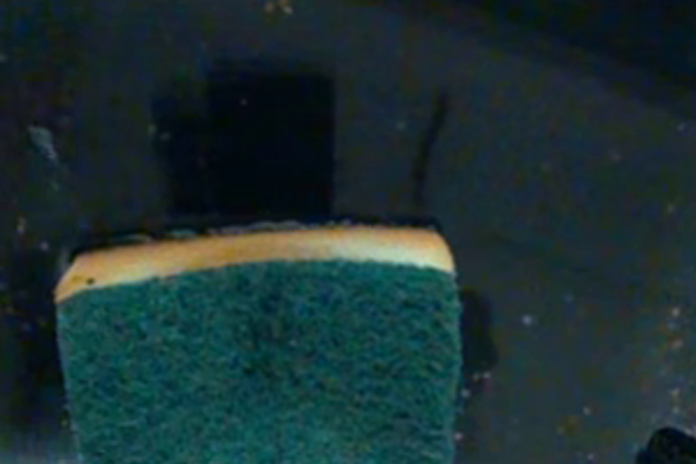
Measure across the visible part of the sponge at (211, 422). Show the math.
Real span ≈ 4.8 cm
Opposite edges: (73, 422), (453, 422)
Apparent span = 453 - 73 = 380 px
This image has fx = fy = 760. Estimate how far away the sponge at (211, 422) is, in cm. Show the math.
Depth = focal length * real span / apparent span = 760 * 4.8 / 380 = 9.6 cm
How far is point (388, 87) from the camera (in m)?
0.126
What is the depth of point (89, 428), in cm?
9.3
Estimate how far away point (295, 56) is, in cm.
12.4
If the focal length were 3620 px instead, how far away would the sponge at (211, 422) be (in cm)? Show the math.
Depth = focal length * real span / apparent span = 3620 * 4.8 / 380 = 45.7 cm
